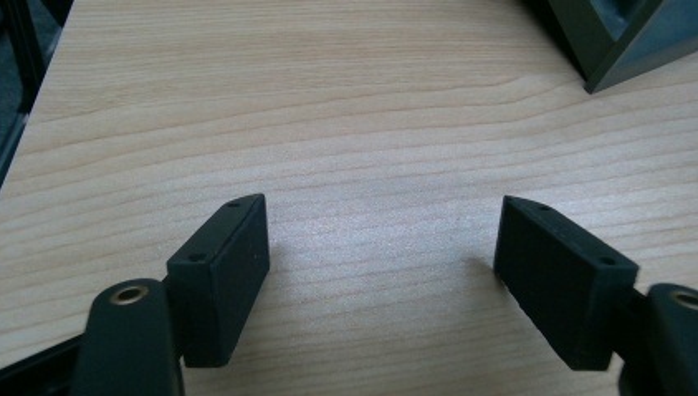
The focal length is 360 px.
The surface at (230,73) appears at a camera distance of 5.7 in.
The surface at (665,207) has a depth from the camera of 4.7 in.
The distance between the lens and the surface at (429,295) is 4.1 in.
